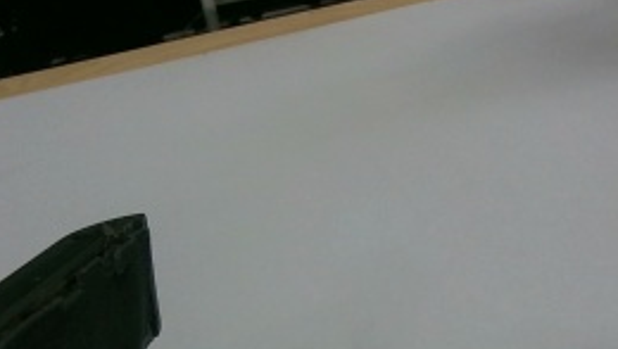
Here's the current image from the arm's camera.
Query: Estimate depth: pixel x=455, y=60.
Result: 35.8 centimetres
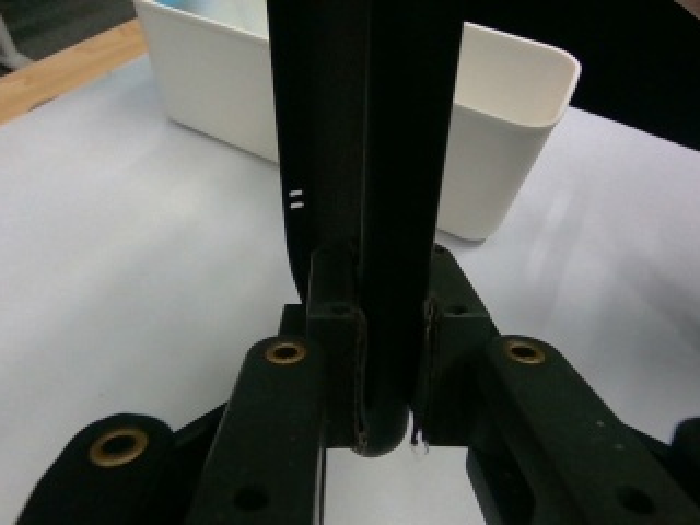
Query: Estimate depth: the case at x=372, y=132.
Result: 6.5 centimetres
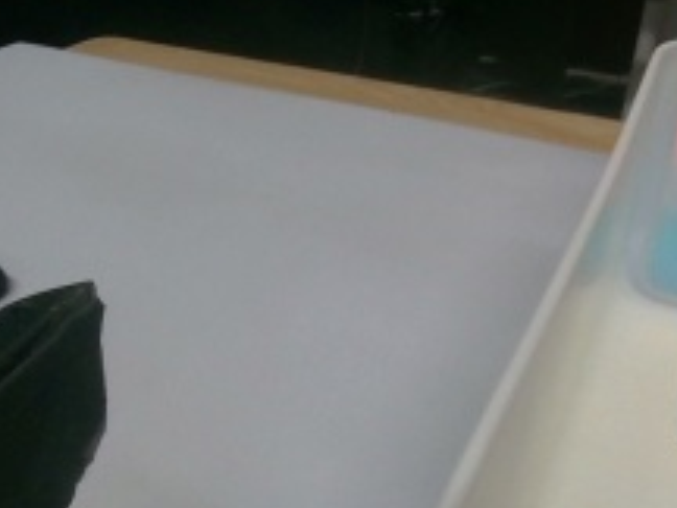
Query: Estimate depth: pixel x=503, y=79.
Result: 204.1 centimetres
